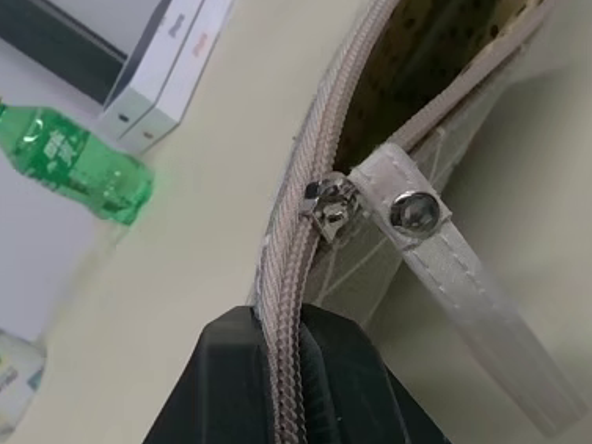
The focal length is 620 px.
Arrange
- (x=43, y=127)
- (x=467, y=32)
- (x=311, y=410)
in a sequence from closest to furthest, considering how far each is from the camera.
(x=311, y=410), (x=467, y=32), (x=43, y=127)

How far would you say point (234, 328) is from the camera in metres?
0.080

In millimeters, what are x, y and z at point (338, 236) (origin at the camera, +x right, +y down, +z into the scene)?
(6, 2, 96)

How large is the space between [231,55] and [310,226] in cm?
45.2

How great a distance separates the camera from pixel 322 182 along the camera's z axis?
90 millimetres

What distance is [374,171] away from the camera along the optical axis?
0.085 metres

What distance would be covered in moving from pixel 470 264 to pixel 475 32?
0.290 ft

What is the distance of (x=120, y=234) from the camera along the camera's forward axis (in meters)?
0.517

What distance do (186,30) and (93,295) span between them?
0.255 metres

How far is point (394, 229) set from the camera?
8.5 cm

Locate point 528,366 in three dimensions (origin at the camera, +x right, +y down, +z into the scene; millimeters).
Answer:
(35, 22, 97)

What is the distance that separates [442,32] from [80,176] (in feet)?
1.236

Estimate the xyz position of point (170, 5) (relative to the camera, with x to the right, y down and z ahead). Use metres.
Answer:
(-0.115, -0.196, 0.567)

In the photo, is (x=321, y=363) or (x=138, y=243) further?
(x=138, y=243)

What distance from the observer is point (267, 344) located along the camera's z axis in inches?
3.15

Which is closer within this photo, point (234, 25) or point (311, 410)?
point (311, 410)

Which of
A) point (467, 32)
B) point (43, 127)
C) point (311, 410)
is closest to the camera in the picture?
point (311, 410)

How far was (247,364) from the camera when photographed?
0.072 metres

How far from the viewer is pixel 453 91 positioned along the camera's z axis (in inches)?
4.71

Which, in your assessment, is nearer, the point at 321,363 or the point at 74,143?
the point at 321,363

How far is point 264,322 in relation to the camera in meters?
0.082

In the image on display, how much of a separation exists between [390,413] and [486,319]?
2.8 cm
